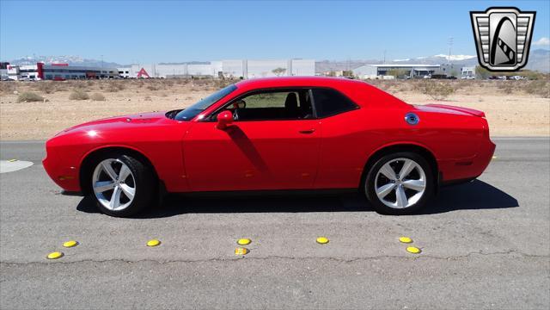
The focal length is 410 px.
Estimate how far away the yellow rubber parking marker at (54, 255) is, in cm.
361.3
